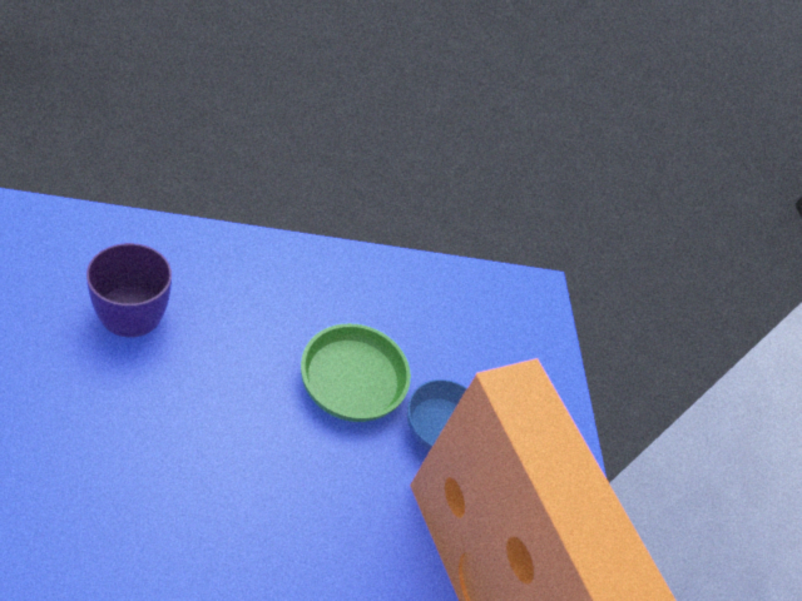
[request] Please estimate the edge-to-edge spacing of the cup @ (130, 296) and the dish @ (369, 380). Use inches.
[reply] 4.5 in.
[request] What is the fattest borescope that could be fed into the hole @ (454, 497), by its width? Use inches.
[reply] 1.1 in.
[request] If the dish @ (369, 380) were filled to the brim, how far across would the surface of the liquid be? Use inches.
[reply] 3.3 in.
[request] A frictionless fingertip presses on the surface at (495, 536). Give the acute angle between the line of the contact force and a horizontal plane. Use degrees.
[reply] 0 degrees.
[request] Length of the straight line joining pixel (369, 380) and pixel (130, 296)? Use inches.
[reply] 8.2 in.
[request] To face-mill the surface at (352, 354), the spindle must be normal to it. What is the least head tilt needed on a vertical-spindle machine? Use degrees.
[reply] 0 degrees.
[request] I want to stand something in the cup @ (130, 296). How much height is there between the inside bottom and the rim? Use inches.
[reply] 1.8 in.
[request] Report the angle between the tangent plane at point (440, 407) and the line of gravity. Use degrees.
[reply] 90 degrees.
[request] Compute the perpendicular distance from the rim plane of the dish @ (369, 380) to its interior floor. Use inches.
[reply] 0.5 in.
